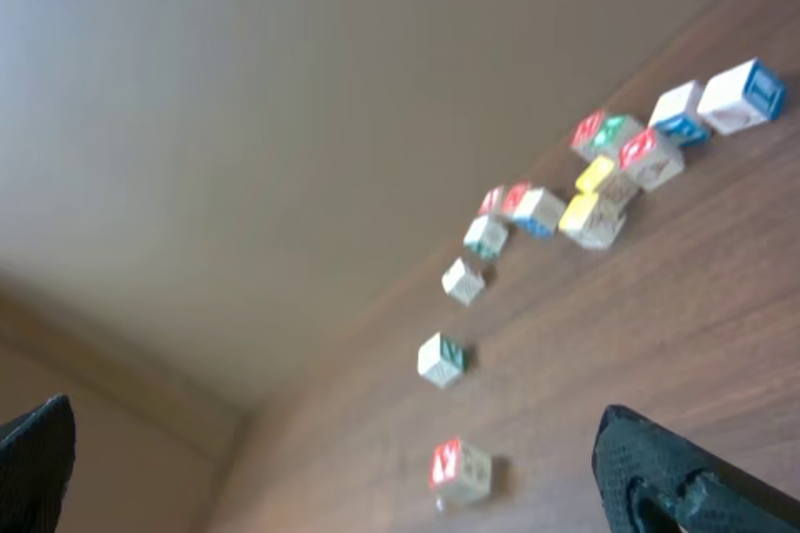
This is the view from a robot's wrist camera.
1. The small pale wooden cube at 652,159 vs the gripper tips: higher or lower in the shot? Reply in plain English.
The small pale wooden cube at 652,159 is higher in the shot.
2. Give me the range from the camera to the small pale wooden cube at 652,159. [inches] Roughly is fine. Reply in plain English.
Looks like 15 in.
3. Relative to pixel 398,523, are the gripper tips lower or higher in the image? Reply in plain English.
In the image, the gripper tips appear higher than pixel 398,523.
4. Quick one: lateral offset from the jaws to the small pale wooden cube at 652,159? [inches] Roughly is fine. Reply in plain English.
Close to 9 in right.
